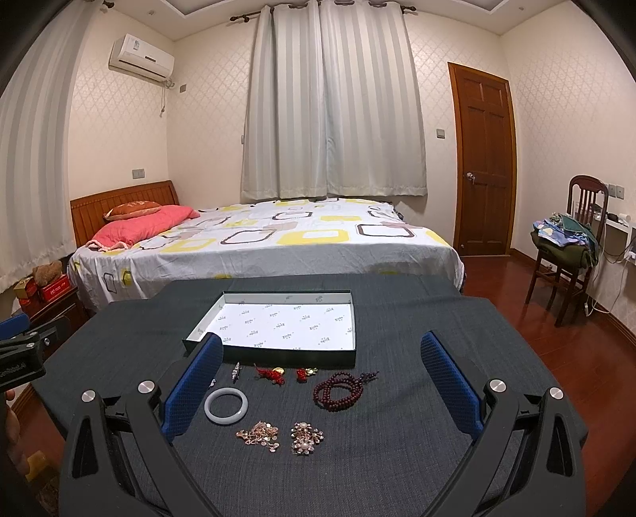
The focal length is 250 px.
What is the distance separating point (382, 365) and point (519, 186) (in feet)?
9.056

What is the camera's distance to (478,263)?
205.4 centimetres

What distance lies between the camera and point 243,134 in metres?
1.960

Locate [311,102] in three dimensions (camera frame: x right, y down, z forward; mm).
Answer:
(-84, -1428, 1765)

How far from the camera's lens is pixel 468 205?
6.748 ft

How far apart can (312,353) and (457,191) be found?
2.312 meters

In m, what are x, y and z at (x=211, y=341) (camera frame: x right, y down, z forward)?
(-0.051, 0.035, 0.102)

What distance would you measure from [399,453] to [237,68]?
280.3 cm

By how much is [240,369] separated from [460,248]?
2.452 meters

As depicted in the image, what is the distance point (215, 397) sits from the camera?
1.040 ft

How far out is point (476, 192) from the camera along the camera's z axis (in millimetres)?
2001

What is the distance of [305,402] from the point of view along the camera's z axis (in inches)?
12.50

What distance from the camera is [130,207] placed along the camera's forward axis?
125.2cm

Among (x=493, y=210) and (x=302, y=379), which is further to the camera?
(x=493, y=210)

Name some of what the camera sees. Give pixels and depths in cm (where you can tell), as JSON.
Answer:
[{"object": "bed", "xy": [258, 247], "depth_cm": 82.8}, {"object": "chair", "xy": [575, 283]}, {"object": "white bangle", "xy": [225, 406]}, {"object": "wooden door", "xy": [483, 167], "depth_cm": 189.8}, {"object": "dark red bead string", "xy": [338, 392]}]

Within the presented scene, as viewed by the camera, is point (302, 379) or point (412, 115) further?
point (412, 115)

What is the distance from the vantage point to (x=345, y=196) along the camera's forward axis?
2096 mm

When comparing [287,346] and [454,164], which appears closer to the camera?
[287,346]
